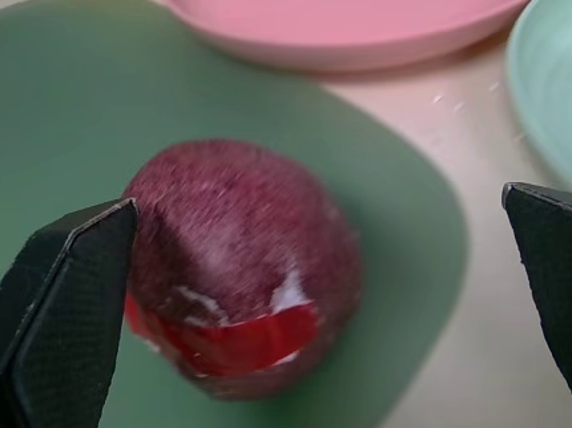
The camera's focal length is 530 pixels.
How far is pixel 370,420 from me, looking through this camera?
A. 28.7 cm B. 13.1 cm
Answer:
B
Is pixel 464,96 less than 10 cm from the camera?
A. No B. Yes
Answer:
A
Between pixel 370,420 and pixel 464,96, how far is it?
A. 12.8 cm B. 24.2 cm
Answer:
A
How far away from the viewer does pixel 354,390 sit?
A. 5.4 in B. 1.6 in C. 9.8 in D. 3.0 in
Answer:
A
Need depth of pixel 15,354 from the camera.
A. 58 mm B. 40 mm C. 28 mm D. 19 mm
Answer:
A
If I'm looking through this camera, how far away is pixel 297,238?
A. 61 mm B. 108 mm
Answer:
B
